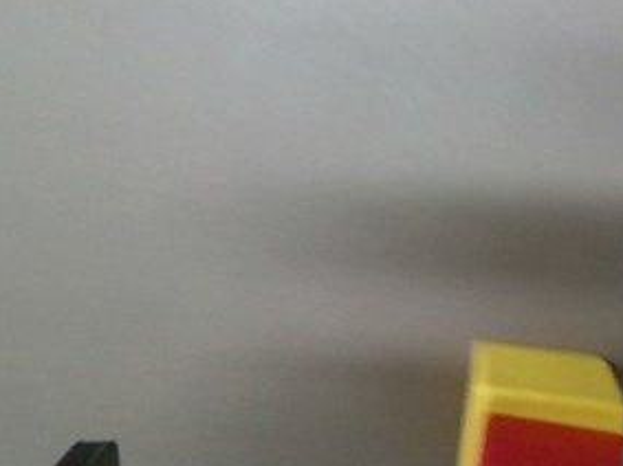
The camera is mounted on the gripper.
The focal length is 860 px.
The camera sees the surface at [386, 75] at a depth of 0.308 m.
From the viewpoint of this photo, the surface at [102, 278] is 0.345 m away.
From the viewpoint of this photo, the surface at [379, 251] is 0.323 m away.
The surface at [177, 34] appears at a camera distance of 0.318 m.
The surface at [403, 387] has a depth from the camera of 0.334 m.
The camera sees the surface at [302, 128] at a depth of 0.318 m.
